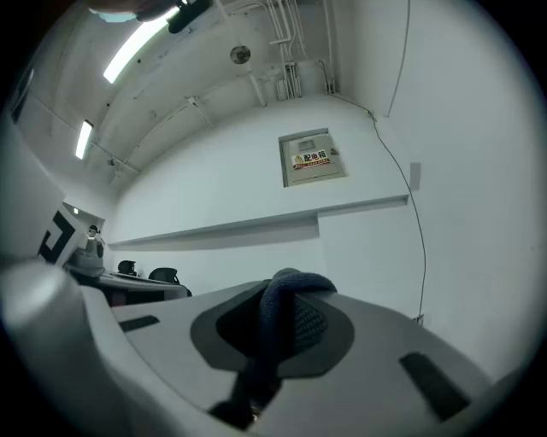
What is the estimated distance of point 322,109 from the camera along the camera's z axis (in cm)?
102.0

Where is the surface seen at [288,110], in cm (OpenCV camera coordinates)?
(13.1, -114.5, 113.9)

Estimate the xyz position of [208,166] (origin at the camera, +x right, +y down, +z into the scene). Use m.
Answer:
(-0.671, -0.510, 1.155)

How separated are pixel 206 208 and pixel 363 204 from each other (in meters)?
1.155

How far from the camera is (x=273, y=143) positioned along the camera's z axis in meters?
1.015

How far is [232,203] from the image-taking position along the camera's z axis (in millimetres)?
925

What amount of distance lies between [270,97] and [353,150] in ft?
4.089

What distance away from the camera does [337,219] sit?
0.754 m

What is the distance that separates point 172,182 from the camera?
129.3 cm

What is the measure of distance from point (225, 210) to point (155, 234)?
98.5 cm

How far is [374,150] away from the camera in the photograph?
75.5 centimetres

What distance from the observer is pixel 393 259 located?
59.2cm

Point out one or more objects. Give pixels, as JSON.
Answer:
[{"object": "cloth", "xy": [288, 308]}]

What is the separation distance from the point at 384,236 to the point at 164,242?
209.5cm

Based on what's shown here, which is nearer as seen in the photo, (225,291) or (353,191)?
(225,291)

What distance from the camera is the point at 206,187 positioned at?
1067 mm

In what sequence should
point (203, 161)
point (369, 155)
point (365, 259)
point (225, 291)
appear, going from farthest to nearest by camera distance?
point (203, 161)
point (369, 155)
point (365, 259)
point (225, 291)
